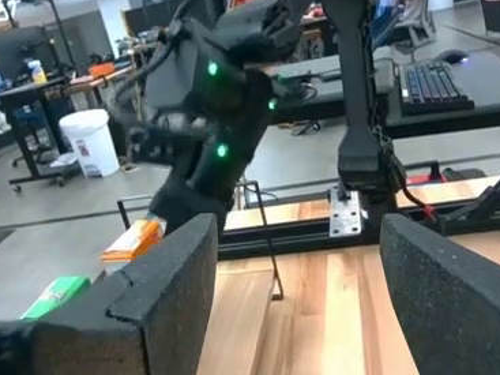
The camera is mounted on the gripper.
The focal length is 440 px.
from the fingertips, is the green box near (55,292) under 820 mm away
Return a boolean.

true

